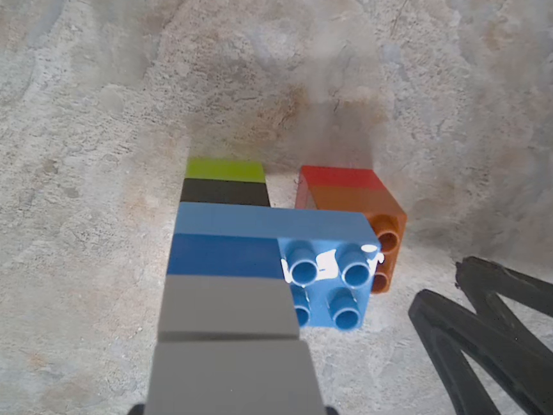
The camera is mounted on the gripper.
[INFO] the spot at pixel 470,77 distance to camera (mm): 170
[INFO] dist the spot at pixel 47,343 to the spot at pixel 483,308 (mm): 197
[INFO] depth order the spot at pixel 373,385 vs the spot at pixel 47,343 - farther: spot at pixel 373,385
[INFO] the spot at pixel 366,71 camera distance (mm): 164
[INFO] the spot at pixel 440,317 camera depth (mm): 166
[INFO] true distance the spot at pixel 373,385 to the spot at pixel 440,317 (mm): 91
[INFO] the spot at pixel 483,308 range from camera (mm): 181
